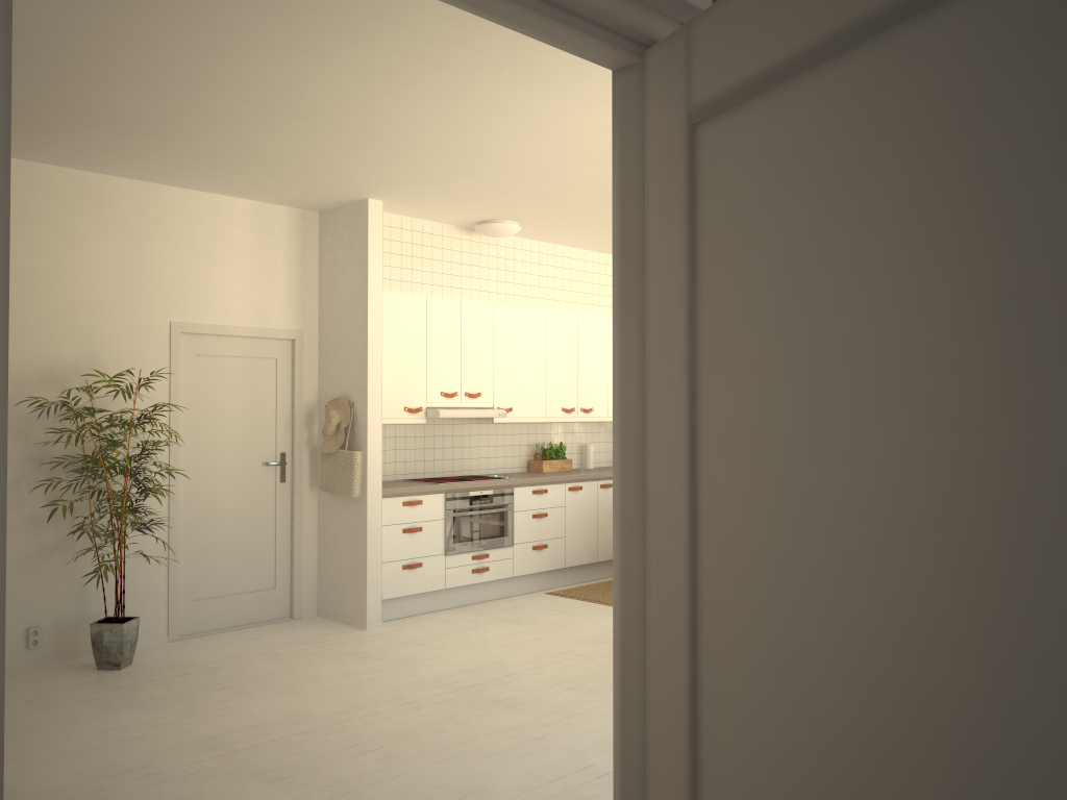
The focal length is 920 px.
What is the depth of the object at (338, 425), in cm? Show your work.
Opposite edges: (340, 397), (332, 453)
Real size ≈ 38.9 cm
Apparent size = sqrt((340 - 332)^2 + (453 - 397)^2) = 57 px
Depth = focal length * real size / apparent size = 920 * 38.9 / 57 = 627.9 cm
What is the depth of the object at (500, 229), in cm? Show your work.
Opposite edges: (475, 228), (520, 228)
Real size ≈ 35.1 cm
Apparent size = 520 - 475 = 45 px
Depth = focal length * real size / apparent size = 920 * 35.1 / 45 = 717.6 cm
